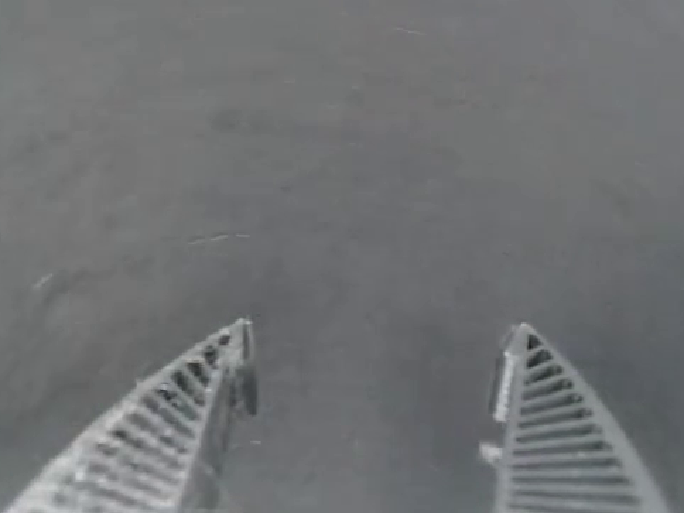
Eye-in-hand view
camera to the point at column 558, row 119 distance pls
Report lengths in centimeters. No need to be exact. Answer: Around 23 centimetres
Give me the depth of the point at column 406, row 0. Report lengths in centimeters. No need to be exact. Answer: Around 25 centimetres
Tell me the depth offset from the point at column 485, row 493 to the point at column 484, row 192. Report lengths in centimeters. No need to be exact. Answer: Around 3 centimetres
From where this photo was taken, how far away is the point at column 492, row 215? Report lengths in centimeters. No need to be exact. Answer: Around 22 centimetres
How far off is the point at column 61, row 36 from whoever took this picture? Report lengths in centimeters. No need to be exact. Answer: Around 23 centimetres
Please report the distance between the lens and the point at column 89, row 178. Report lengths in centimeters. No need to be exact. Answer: Around 21 centimetres
